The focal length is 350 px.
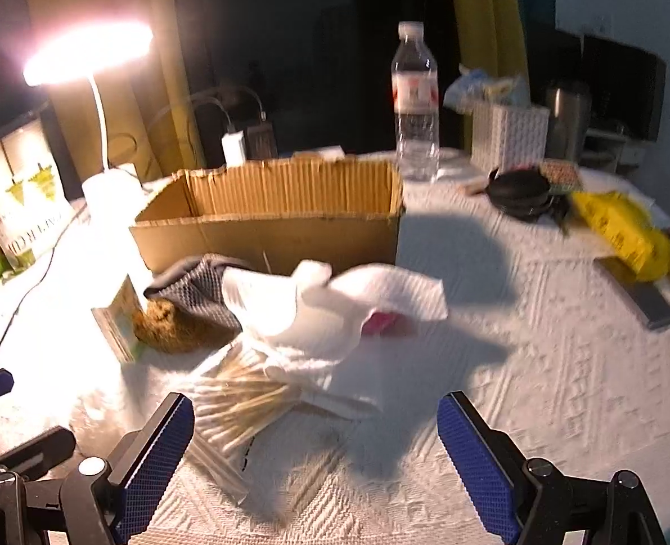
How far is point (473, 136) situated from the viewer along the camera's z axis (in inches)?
19.62

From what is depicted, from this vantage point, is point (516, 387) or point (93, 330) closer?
point (516, 387)

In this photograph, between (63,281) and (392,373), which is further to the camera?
(63,281)

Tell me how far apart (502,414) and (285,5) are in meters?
0.93

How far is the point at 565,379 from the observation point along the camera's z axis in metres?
0.20

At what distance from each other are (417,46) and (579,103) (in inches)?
10.67

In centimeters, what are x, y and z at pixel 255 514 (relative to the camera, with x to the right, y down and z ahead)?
(-4.3, 13.3, 15.3)

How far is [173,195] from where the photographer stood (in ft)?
1.23

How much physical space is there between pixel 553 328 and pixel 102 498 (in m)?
0.29

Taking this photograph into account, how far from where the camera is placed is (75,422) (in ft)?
0.64

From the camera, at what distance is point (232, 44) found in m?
0.70

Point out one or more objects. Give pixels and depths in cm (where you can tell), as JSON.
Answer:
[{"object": "water bottle", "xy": [414, 100]}, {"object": "phone", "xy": [650, 300]}, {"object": "white tissue", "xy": [320, 314], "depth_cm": 20.6}]

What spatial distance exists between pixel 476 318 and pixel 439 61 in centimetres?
89.0

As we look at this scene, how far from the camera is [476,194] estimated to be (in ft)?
1.39

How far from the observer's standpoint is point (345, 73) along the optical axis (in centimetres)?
81.1

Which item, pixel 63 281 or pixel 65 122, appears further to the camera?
pixel 65 122

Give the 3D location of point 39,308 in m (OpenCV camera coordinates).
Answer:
(-0.364, 0.036, 0.311)

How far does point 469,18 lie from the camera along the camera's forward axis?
0.72m
